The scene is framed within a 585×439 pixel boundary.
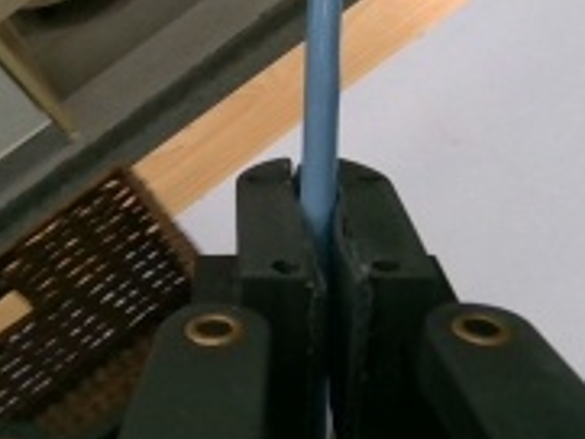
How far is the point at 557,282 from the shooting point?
381 mm

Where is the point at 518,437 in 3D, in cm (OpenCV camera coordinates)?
(1.8, 1.7, 5.9)

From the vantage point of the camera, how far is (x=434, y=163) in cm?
44.8

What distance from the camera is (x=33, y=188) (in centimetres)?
150.4

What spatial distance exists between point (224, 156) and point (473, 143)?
18.6cm

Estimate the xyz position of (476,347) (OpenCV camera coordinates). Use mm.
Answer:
(18, 12, 70)

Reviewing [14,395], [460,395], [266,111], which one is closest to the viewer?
[460,395]

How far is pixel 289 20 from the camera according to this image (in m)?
1.52

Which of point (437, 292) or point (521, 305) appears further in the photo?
point (521, 305)

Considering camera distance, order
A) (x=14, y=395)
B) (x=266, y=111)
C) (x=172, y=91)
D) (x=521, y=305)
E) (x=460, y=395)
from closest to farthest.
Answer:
(x=460, y=395) < (x=521, y=305) < (x=14, y=395) < (x=266, y=111) < (x=172, y=91)

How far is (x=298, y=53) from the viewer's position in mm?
576

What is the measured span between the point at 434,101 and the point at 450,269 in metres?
0.13

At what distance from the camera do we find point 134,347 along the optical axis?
0.44 m

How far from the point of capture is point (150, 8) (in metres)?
1.74

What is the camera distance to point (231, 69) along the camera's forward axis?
149.6 centimetres

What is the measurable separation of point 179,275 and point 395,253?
360 millimetres

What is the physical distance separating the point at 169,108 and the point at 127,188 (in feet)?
3.81

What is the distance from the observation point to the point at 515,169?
42.7 cm

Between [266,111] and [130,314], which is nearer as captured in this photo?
[130,314]

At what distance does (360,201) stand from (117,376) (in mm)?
368

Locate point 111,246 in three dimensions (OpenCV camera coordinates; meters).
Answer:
(-0.103, 0.015, 0.393)

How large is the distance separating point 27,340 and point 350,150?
0.24 meters
